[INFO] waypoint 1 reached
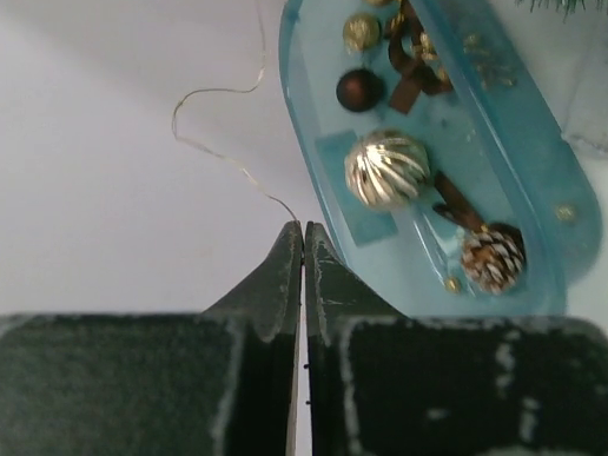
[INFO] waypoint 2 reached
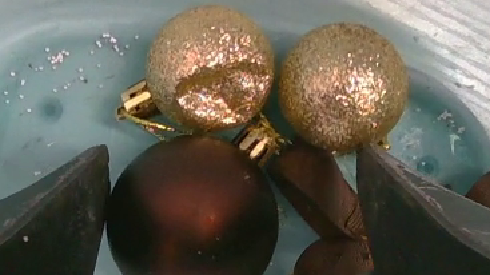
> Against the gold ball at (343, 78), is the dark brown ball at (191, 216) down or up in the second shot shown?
down
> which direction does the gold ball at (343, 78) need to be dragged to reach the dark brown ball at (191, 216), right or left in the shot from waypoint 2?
left
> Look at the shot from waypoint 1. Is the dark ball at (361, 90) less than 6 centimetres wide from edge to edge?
yes
